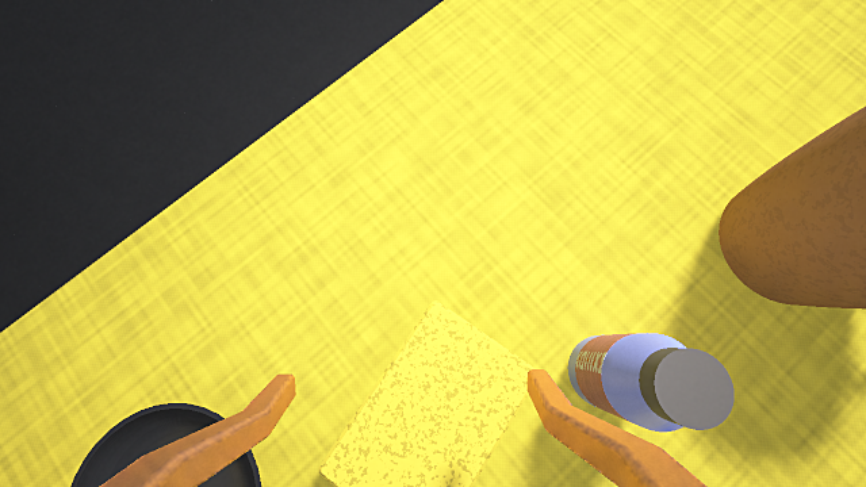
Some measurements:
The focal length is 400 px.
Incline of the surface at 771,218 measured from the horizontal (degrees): 85 degrees
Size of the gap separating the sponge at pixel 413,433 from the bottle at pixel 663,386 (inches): 0.9 in
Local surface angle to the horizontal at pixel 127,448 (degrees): 43 degrees
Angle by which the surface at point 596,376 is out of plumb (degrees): 0 degrees
